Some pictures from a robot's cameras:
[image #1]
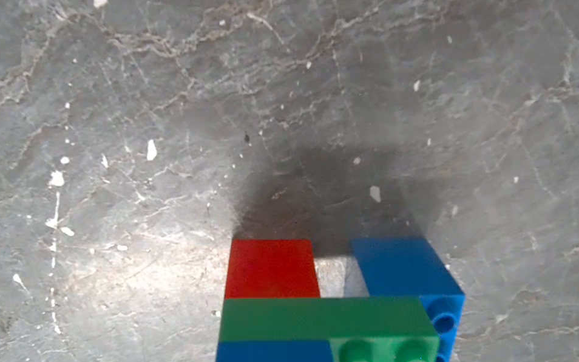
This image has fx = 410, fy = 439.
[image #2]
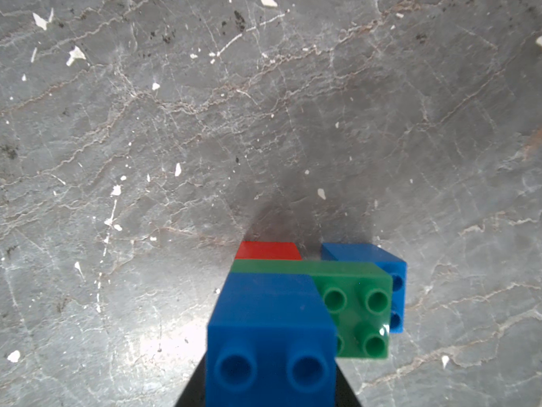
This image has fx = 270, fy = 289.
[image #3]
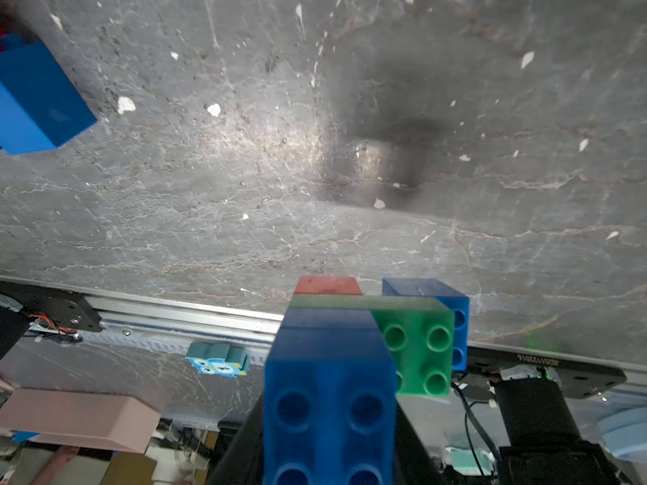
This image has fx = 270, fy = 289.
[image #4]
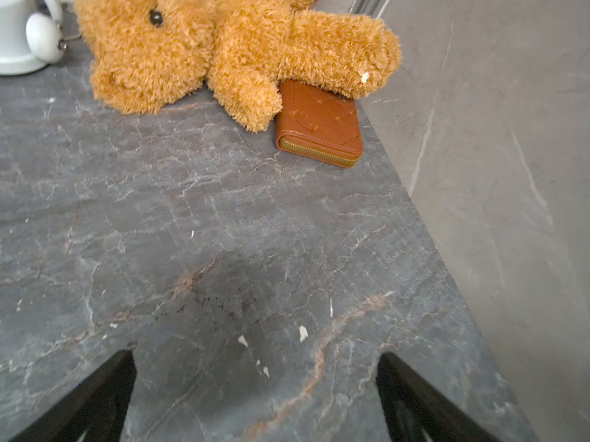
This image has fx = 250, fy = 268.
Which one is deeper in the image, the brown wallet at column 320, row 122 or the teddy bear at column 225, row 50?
brown wallet
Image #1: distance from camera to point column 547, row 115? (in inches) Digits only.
6.1
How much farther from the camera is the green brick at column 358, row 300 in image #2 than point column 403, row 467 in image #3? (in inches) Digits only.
1.7
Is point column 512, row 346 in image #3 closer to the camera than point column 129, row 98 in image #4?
No.
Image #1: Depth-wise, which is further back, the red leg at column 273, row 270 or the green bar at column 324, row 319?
red leg
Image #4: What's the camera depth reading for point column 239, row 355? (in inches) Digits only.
6.7
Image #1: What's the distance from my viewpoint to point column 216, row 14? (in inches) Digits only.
5.4
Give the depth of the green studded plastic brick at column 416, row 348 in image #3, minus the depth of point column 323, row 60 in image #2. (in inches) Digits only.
-2.1
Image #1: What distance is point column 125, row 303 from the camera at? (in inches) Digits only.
6.7
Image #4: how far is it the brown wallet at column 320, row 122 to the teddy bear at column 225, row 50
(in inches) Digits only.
4.8
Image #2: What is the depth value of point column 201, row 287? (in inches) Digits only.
6.3
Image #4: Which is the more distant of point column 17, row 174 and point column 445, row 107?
point column 445, row 107
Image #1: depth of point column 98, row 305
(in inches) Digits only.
6.7
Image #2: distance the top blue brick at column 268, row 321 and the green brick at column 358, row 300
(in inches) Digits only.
2.1
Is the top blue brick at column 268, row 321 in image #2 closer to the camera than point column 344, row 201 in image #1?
Yes.
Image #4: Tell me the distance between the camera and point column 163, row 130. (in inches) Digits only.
8.9
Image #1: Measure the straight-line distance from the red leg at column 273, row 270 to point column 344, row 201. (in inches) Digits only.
1.5
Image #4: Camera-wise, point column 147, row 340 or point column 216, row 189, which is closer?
point column 147, row 340
